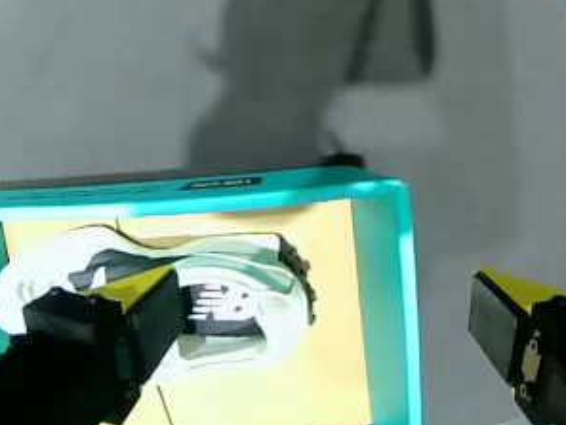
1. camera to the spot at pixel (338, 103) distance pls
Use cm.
The spot at pixel (338, 103) sits about 34.2 centimetres away.
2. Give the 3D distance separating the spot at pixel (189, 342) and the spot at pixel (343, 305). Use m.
approx 0.145 metres
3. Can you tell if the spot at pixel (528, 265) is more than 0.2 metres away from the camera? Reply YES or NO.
YES
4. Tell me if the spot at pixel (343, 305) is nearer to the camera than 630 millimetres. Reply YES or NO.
YES
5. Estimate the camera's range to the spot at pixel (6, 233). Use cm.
I'd estimate 34.9 centimetres.
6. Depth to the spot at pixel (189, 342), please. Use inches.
About 12.0 inches.
